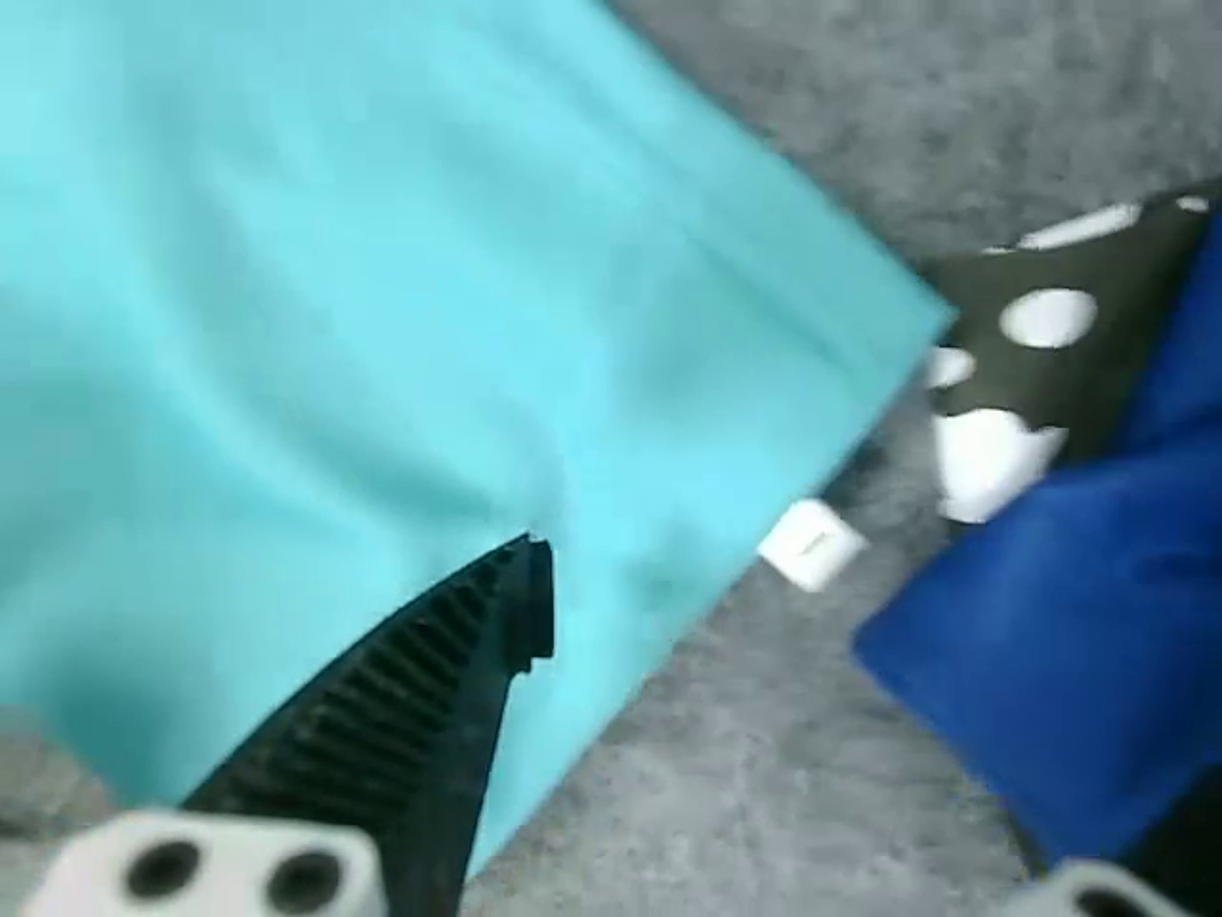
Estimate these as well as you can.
In the photo, the teal shirt at (344,306) appears, relative to the blue shirt at (1070,648), more to the left.
In order to be centred horizontally, the black dotted garment at (1077,318) would have to be shifted to the left.
For the white tag to get to the blue shirt at (1070,648), it must be dragged across the image to the right.
Considering only the image's vertical axis, the way the white tag lies from the black dotted garment at (1077,318) is down.
Sliding the black dotted garment at (1077,318) over to the blue shirt at (1070,648) would move it in the image in this vertical direction: down.
